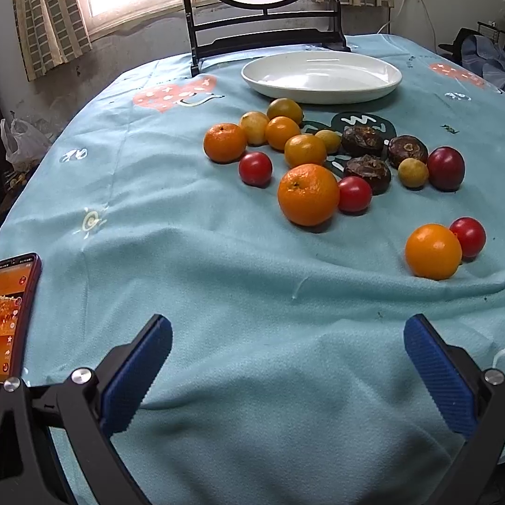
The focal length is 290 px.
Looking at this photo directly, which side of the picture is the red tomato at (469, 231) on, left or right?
Right
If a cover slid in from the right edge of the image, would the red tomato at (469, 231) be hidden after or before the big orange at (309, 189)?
Before
